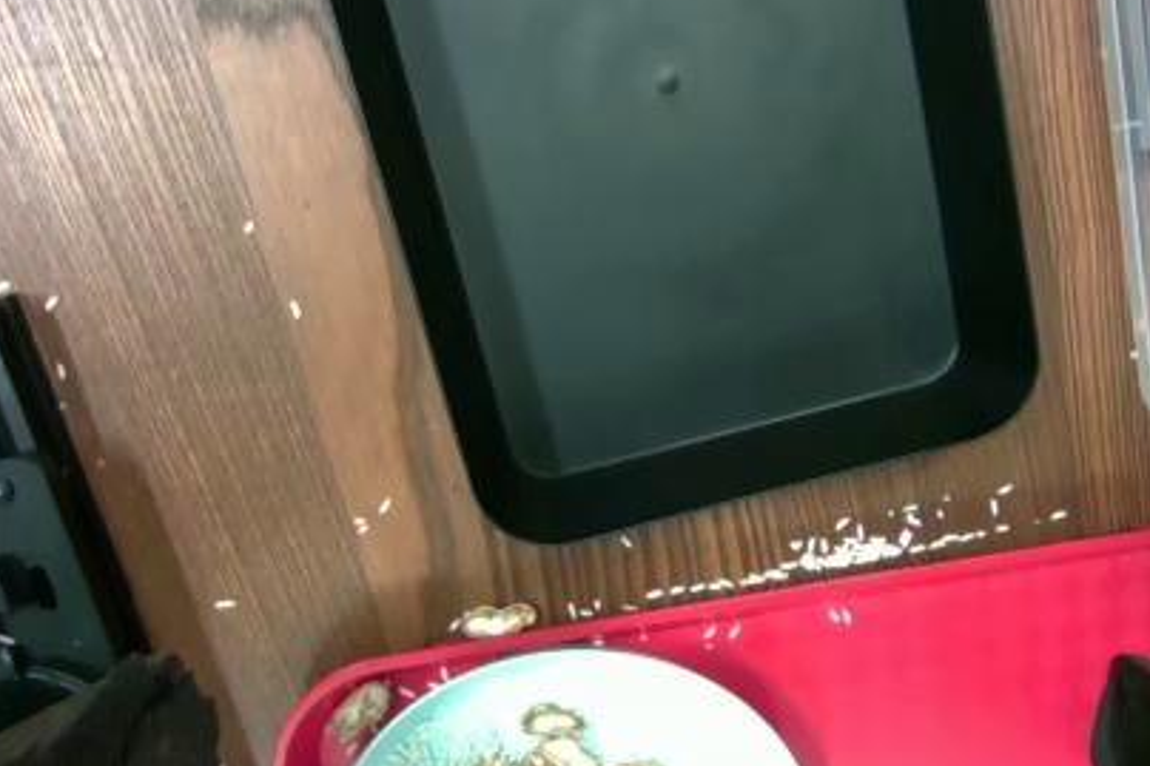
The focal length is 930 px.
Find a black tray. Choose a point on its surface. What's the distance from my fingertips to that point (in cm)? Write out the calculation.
Where the fingertips would meet: pixel (647, 705), depth ≈ 9.5 cm
Black tray: pixel (667, 46), depth ≈ 30.8 cm
Ahead = object depth − fingertip depth = 30.8 − 9.5 = 21.3 cm
Right of the fingertips ≈ 0.5 cm
Down from the fingertips ≈ -14.4 cm
Straight-line distance = √(ahead² + right² + down²) = √(21.3² + 0.5² + (-14.4)²) = 25.7 cm
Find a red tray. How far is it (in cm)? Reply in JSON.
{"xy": [926, 693], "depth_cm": 36.5}
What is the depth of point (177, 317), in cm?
31.4
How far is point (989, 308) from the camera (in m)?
0.334
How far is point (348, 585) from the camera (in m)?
0.337
